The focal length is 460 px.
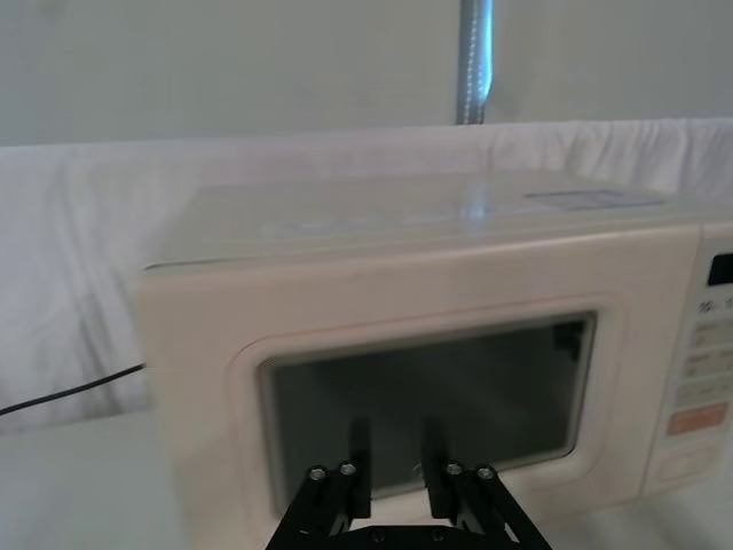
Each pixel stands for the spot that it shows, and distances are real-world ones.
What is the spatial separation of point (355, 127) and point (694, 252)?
0.636m

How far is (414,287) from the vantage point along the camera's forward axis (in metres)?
0.251

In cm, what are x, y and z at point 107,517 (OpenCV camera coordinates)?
(-23.4, 21.5, 40.0)

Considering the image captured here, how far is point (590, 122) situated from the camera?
68.3 cm

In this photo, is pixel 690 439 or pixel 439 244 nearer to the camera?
pixel 439 244

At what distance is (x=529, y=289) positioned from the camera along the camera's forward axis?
26.9cm

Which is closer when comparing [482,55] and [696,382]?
[696,382]

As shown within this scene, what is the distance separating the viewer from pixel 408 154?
60.0 cm

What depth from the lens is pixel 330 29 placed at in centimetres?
77.1

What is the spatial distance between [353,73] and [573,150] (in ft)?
1.298

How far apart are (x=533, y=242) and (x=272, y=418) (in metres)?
0.185

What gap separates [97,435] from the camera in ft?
1.631

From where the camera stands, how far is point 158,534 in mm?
382

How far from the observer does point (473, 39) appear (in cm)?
82.4

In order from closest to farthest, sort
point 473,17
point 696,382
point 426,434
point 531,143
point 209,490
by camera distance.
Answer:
point 209,490
point 426,434
point 696,382
point 531,143
point 473,17

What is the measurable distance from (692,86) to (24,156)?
1.185 metres

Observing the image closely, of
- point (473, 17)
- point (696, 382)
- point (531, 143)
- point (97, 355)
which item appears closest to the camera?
point (696, 382)

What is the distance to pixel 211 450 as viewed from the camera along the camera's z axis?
255 millimetres

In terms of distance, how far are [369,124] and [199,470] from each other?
27.67 inches

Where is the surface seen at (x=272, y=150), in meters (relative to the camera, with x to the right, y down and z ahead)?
(-0.119, -0.153, 0.554)

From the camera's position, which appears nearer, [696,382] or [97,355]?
[696,382]

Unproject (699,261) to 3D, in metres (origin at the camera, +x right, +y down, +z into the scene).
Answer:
(0.225, -0.010, 0.307)

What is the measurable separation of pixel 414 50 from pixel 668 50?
538 millimetres
